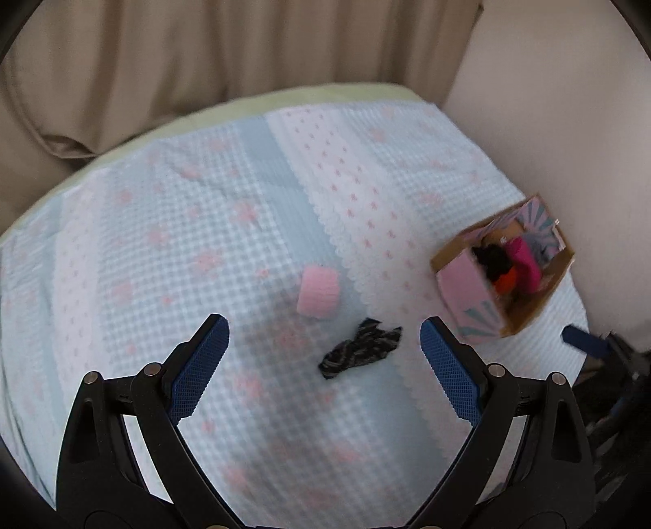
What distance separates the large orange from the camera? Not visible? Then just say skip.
skip
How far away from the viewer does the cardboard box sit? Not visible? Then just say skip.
32.6 centimetres
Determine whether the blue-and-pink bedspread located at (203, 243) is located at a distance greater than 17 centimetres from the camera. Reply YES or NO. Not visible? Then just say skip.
YES
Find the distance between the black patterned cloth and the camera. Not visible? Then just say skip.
32.5 centimetres
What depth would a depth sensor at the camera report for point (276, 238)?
39.2 centimetres
